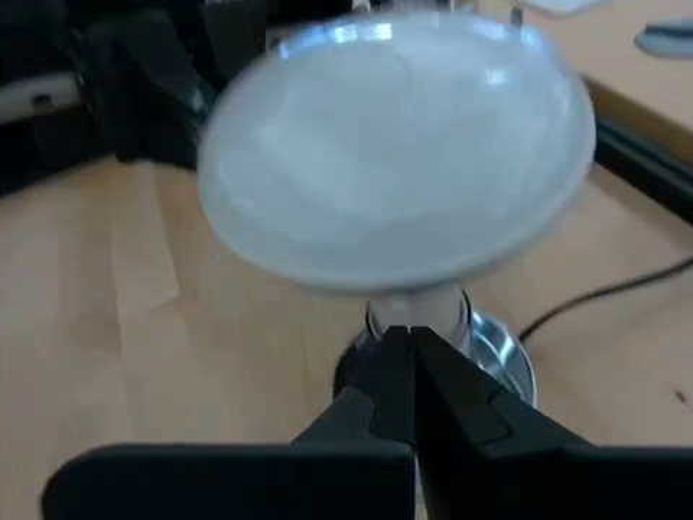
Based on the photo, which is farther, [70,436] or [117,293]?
[117,293]

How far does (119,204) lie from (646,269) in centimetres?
39.8

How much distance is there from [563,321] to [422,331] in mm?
182

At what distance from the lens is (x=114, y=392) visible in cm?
27.9

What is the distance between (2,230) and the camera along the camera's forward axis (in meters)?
0.41

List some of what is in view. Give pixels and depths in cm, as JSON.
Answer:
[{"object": "round silver socket disc", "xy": [506, 356], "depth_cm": 22.2}]

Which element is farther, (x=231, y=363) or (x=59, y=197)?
(x=59, y=197)

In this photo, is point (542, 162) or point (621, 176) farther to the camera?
point (621, 176)

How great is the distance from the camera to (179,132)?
7.03 inches

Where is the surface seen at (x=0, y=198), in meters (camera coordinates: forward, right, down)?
(0.453, -0.327, -0.058)

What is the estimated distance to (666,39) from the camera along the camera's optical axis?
1.348ft

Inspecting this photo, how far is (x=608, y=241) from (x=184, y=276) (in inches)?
10.99

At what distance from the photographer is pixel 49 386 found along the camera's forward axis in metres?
0.29

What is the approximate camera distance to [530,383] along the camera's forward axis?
0.727ft

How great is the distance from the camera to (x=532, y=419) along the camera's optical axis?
0.206ft

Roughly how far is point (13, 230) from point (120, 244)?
0.12 metres

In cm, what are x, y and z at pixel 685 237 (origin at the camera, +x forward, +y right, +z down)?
(26.9, 20.1, -1.3)

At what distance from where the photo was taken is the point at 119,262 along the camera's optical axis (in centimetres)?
35.6
